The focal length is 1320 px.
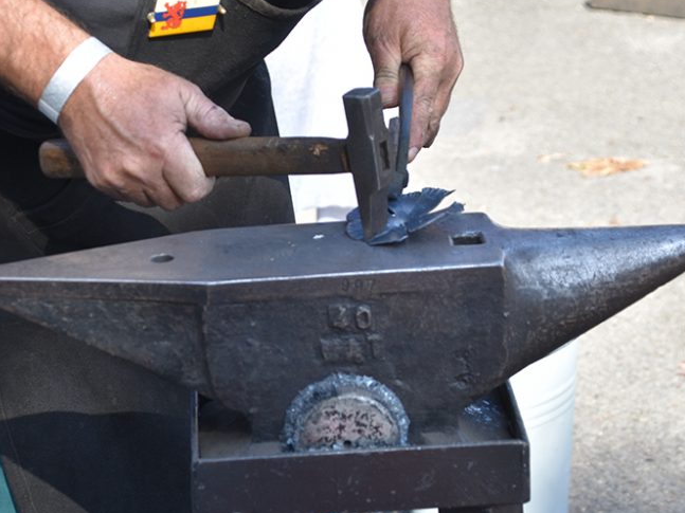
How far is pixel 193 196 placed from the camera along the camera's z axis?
4.84ft

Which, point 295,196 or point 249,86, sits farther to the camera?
point 295,196

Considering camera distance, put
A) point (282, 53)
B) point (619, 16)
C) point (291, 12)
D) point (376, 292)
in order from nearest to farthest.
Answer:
point (376, 292), point (291, 12), point (282, 53), point (619, 16)

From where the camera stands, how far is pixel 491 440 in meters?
1.43

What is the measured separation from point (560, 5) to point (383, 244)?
5458 mm

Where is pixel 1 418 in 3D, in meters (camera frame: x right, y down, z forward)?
(-0.46, 0.22, 1.78)

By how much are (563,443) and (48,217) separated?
53.2 inches

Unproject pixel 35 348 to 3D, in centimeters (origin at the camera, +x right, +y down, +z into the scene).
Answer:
(-42, 13, 179)

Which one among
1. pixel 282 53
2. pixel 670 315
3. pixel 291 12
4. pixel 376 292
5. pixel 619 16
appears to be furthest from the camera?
pixel 619 16

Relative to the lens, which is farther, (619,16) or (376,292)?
(619,16)

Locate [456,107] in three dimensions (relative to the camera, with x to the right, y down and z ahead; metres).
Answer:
(0.47, -0.61, 5.43)

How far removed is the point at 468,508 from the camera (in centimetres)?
147

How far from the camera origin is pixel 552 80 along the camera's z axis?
5665 mm

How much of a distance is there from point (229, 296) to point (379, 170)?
0.22m

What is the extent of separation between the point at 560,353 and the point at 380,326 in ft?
4.12

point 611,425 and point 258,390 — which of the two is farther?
point 611,425

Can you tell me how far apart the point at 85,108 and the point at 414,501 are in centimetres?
56

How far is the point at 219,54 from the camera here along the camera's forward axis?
5.58ft

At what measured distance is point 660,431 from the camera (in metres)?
3.26

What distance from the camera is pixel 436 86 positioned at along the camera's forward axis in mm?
1786

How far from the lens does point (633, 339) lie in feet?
12.1

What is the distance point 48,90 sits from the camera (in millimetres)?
1461

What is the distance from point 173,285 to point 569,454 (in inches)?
61.8
